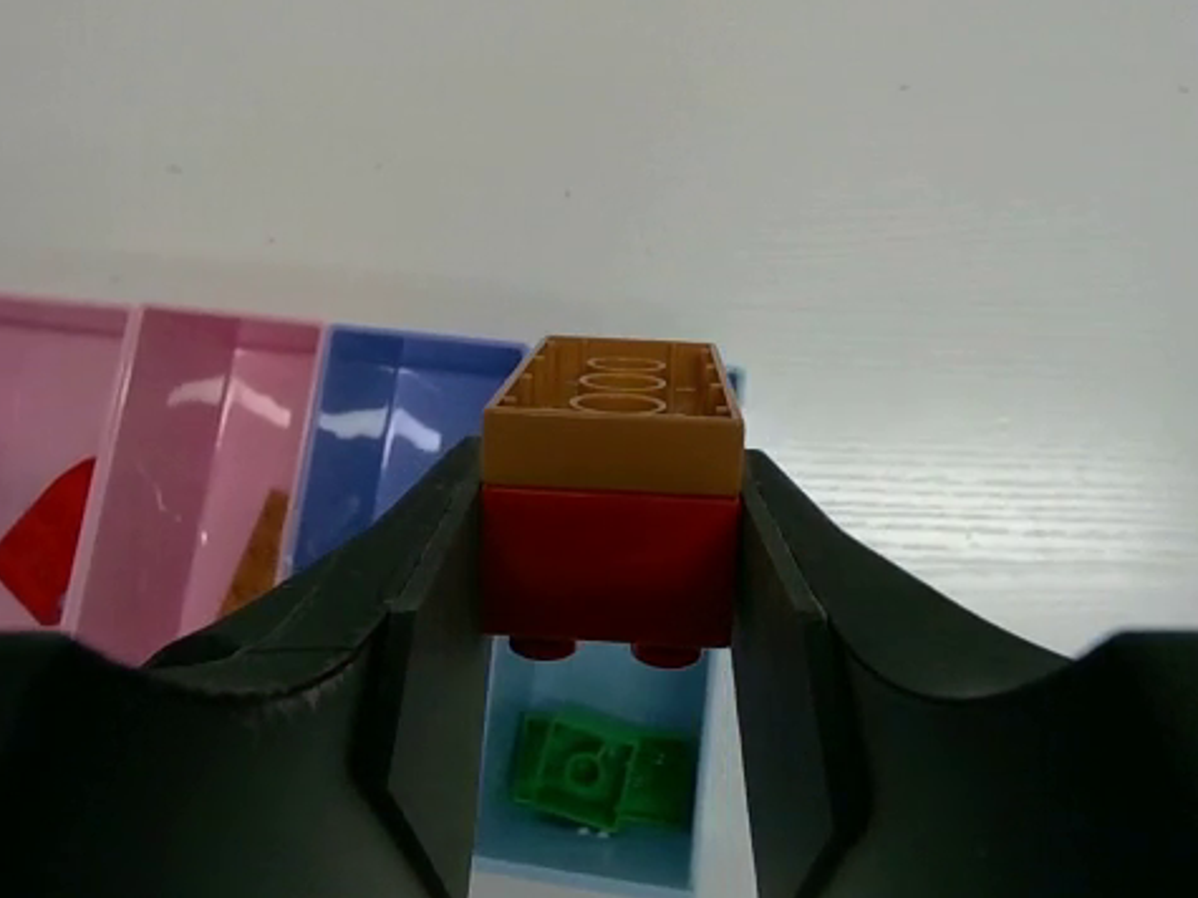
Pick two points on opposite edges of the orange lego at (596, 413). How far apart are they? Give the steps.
True size ≈ 3.0 cm
Opposite edges: (489, 408), (743, 421)
Size in pixels = √((743 − 489)² + (421 − 408)²) = 254 px
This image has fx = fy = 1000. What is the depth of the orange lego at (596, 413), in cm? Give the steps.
Depth = focal length × true size / size in pixels = 1000 × 3.0 / 254 = 11.8 cm
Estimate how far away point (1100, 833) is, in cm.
3.9
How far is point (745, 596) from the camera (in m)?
0.12
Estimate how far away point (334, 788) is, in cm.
6.1
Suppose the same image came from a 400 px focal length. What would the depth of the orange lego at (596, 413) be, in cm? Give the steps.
Depth = focal length × true size / size in pixels = 400 × 3.0 / 254 = 4.7 cm
